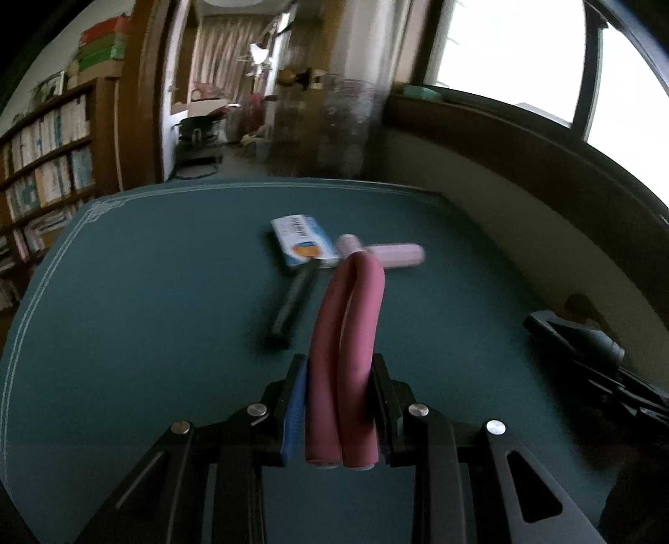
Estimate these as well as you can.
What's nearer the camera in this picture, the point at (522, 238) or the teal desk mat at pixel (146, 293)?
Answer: The teal desk mat at pixel (146, 293), it seems.
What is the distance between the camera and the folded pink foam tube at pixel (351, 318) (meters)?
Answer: 0.115 m, roughly.
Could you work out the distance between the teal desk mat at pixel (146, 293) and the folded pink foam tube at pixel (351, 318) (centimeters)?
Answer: 20.9 cm
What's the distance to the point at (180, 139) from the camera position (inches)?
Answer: Its depth is about 82.0 in.
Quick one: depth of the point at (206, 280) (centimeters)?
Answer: The depth is 23.0 cm.
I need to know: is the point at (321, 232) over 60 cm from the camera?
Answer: no
